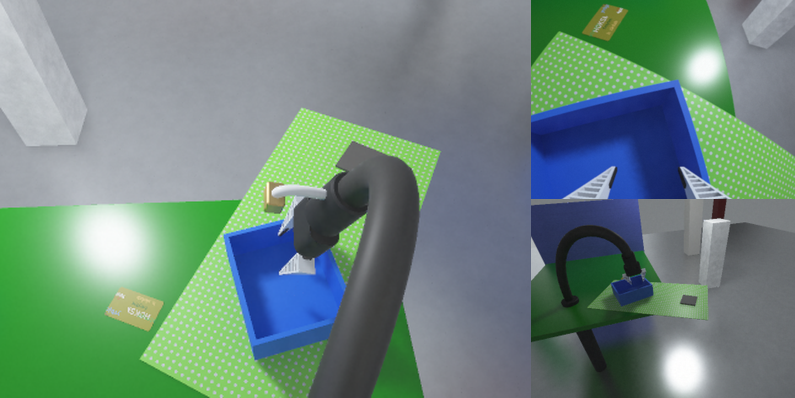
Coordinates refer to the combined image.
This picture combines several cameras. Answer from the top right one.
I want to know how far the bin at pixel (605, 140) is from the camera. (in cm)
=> The camera is 21.9 cm from the bin at pixel (605, 140).
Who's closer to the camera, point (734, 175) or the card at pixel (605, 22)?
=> Point (734, 175) is nearer.
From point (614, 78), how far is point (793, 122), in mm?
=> Just about 1443 mm.
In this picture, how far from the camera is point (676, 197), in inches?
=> 8.4 in, roughly.
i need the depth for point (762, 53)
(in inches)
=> About 50.2 in from the camera.
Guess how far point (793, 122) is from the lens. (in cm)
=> 113.5 cm.
